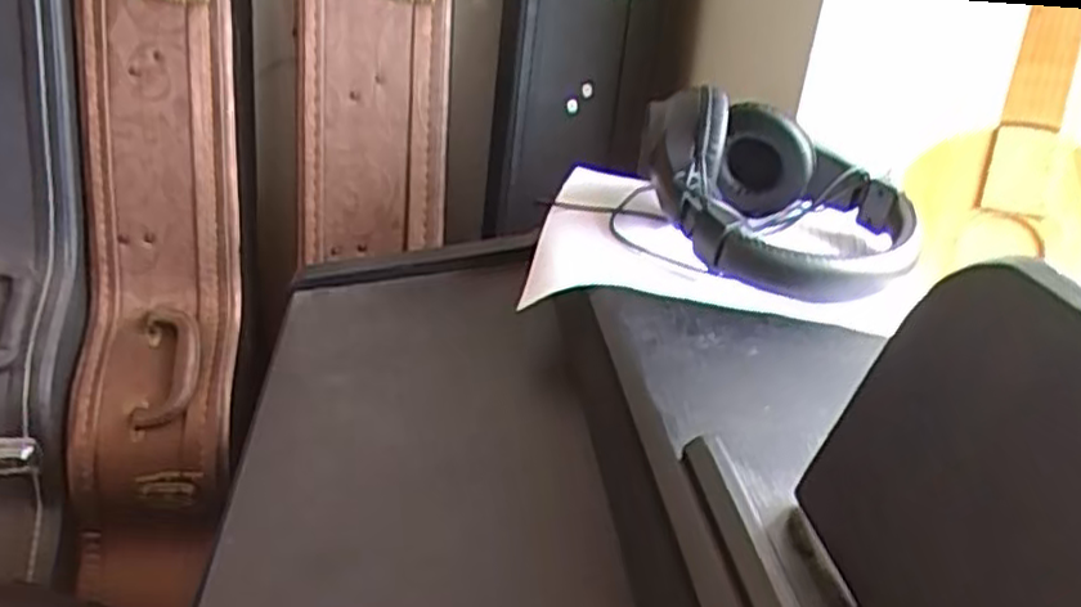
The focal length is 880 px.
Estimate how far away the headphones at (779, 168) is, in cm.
57.7
